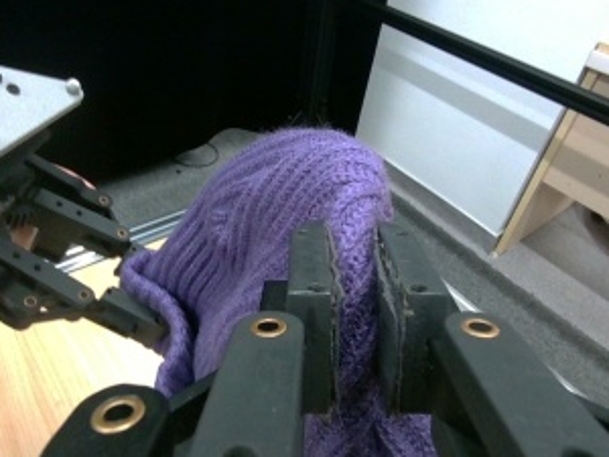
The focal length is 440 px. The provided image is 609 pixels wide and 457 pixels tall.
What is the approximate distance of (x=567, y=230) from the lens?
1646mm

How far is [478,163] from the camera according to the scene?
4.726 feet

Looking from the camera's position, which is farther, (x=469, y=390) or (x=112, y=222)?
(x=112, y=222)

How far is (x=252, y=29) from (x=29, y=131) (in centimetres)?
162.0

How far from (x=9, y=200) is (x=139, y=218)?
55.20 inches

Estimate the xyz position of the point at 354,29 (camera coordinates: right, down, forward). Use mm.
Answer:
(156, -620, 1370)

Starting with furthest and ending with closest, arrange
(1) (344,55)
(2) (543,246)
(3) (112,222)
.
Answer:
1. (2) (543,246)
2. (1) (344,55)
3. (3) (112,222)

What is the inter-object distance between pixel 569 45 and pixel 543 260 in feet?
2.35

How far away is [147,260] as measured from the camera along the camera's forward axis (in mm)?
232

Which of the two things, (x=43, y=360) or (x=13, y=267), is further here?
(x=43, y=360)

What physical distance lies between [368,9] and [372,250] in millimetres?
1291

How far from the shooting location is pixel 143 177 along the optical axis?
172.4 cm

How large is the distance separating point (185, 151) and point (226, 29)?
50.6 centimetres

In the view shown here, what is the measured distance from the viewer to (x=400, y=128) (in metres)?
1.65

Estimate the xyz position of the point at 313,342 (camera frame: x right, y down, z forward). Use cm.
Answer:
(0.2, 2.0, 7.8)

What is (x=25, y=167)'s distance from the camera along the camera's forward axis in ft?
0.73

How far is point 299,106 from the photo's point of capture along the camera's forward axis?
1559 millimetres

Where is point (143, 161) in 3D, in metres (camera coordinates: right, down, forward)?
(-0.623, -0.260, 1.716)

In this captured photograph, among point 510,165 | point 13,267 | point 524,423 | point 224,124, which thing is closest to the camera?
point 524,423

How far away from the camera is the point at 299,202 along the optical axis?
12.6 cm

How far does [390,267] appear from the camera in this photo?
0.292ft

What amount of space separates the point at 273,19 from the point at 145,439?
1807 mm

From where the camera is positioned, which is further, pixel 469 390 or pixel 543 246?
pixel 543 246
